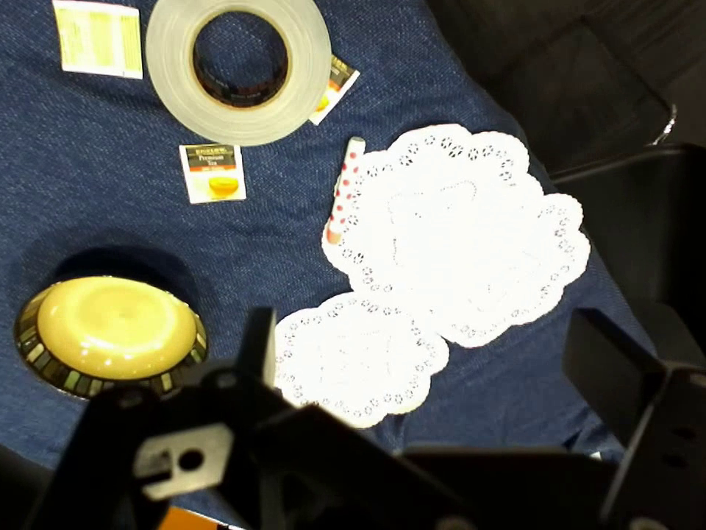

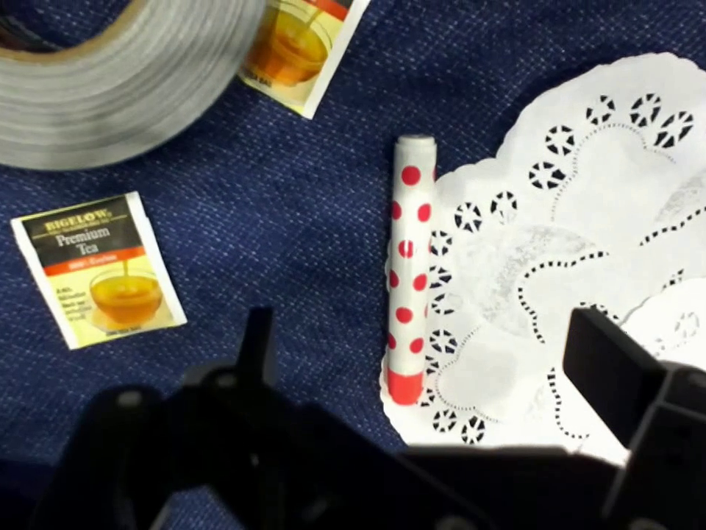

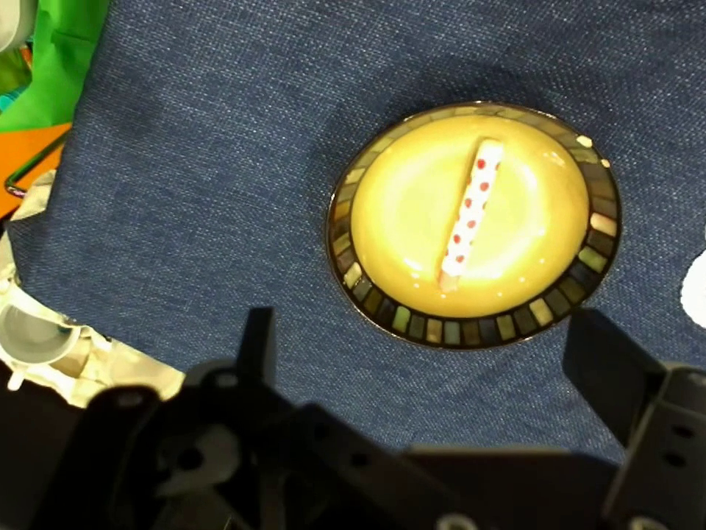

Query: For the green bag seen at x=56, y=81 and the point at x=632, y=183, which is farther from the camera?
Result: The green bag seen at x=56, y=81.
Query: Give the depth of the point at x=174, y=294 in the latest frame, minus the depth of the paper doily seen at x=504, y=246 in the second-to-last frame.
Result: 24.6 centimeters.
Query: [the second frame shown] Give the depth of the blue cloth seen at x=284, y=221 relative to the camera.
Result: Roughly 22.8 centimeters.
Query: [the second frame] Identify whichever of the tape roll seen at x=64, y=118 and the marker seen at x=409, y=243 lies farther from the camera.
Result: The marker.
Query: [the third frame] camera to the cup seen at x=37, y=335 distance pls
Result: Roughly 63.7 centimeters.
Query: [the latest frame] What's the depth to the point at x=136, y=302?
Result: Roughly 50.1 centimeters.
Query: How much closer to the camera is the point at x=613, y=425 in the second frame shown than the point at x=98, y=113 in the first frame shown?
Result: 33.2 centimeters.
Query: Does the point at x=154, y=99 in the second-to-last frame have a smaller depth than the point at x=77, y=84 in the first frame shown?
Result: Yes.
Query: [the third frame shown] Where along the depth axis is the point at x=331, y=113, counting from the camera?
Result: Roughly 39.4 centimeters.
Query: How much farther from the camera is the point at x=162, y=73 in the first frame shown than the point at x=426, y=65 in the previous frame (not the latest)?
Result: 20.2 centimeters.
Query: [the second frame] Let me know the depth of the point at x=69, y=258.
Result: Roughly 22.0 centimeters.
